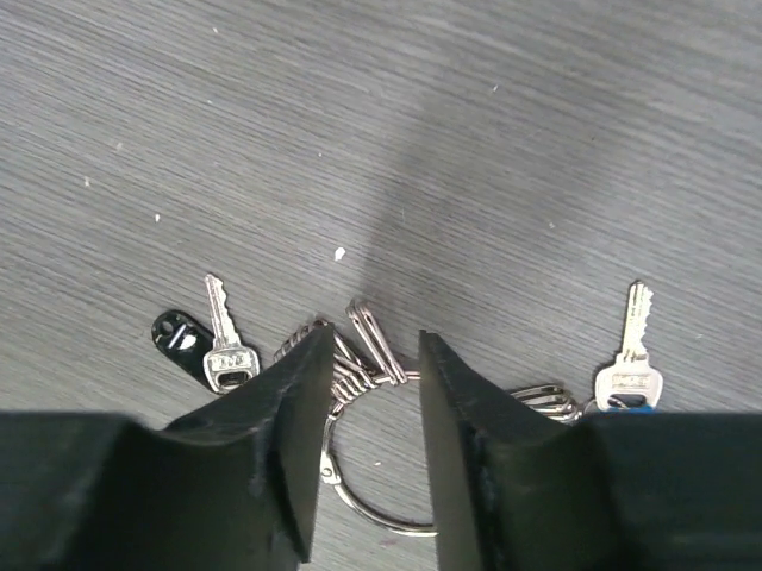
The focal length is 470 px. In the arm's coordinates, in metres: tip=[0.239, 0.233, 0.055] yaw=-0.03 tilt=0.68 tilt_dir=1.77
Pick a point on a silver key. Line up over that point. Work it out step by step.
Silver key: pixel (231, 363)
Spot straight below the gripper: (394, 307)
Gap right in the image ≈ -0.072 m
Gap up in the image ≈ -0.028 m
Image right, in the arm's axes = (cos(yaw), sin(yaw)) = (cos(-0.03), sin(-0.03)) = (1.000, -0.030)
Image up, in the arm's axes = (-sin(yaw), cos(yaw)) = (0.030, 1.000)
Move = gap right * image right + gap up * image up = -0.072 * (1.000, -0.030) + (-0.028) * (0.030, 1.000) = (-0.073, -0.026) m
New position = tip + move = (0.239, 0.233) + (-0.073, -0.026) = (0.166, 0.207) m
Length of the move = sqrt((-0.073)^2 + (-0.026)^2) = 0.077 m
Already lined up (within 0.02 m)? 0.077 >= 0.02, so no
